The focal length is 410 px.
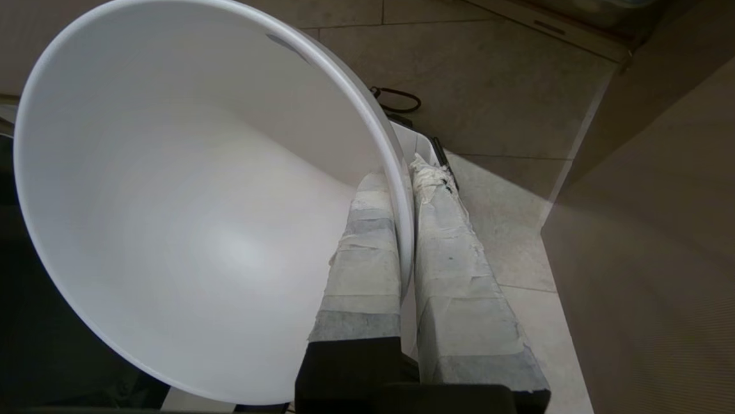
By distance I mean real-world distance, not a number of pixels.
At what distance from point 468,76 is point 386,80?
22.5 centimetres

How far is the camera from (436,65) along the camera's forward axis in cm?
109.6

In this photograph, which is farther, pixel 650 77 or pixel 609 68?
pixel 609 68

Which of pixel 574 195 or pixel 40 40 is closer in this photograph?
pixel 574 195

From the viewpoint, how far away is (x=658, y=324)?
11.70 inches

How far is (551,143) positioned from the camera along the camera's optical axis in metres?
1.026

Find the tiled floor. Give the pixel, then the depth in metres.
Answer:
[508, 95], 1.046 metres

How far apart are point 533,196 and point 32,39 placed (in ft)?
4.400

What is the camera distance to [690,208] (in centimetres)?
32.3

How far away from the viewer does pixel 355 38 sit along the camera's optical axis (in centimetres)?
115.9

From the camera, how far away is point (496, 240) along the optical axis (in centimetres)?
109.8

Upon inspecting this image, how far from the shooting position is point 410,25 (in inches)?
43.50

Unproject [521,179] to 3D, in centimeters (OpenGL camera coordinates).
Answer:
(39.2, 7.1, -106.0)

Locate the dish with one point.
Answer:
[201,224]

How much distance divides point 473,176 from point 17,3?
1207mm

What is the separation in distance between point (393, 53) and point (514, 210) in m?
0.536

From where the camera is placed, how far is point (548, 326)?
108.7cm

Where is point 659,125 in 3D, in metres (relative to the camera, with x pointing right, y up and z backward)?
(0.338, 0.095, -0.474)

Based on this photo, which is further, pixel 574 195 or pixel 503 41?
pixel 503 41
